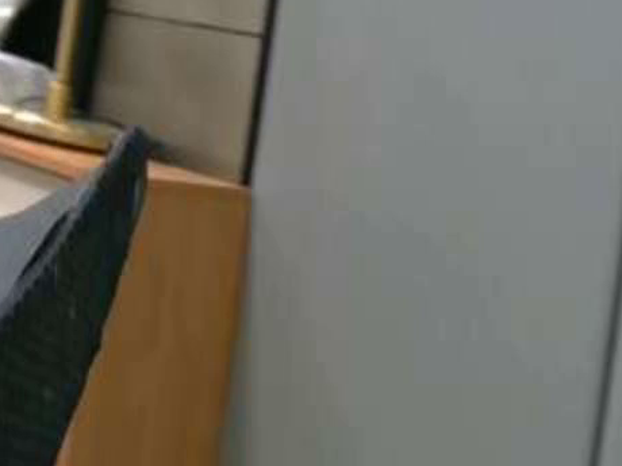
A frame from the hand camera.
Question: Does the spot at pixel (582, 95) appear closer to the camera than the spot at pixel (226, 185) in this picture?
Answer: yes

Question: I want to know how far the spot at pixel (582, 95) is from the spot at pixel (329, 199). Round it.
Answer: 15 inches

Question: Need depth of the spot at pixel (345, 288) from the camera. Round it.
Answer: 38 inches

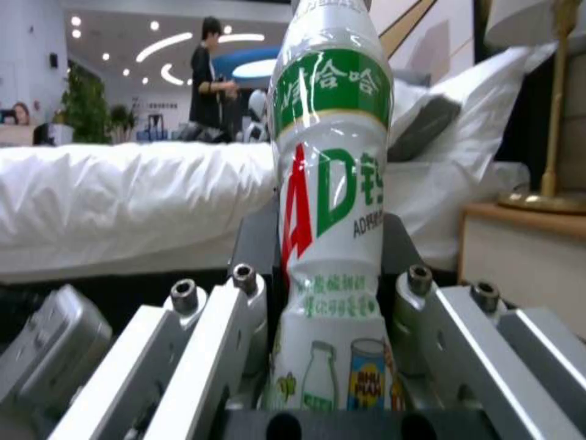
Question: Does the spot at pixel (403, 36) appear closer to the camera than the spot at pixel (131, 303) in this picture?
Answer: no

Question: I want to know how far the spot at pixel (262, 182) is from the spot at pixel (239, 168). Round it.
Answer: 3 inches

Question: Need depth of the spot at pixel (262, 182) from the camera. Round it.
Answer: 28 inches

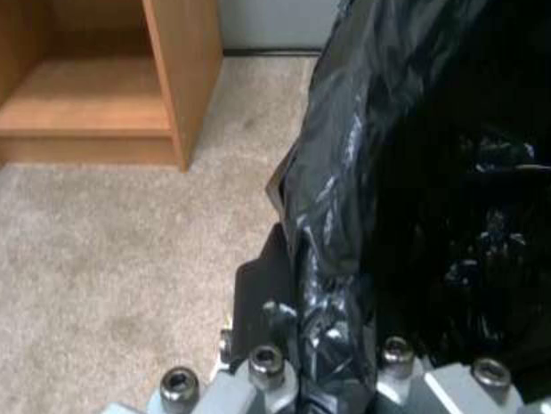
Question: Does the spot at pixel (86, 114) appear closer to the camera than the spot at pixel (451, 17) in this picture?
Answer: no

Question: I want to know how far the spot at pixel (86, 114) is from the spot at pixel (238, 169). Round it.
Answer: 12 inches

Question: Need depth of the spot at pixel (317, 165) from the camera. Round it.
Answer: 5 inches

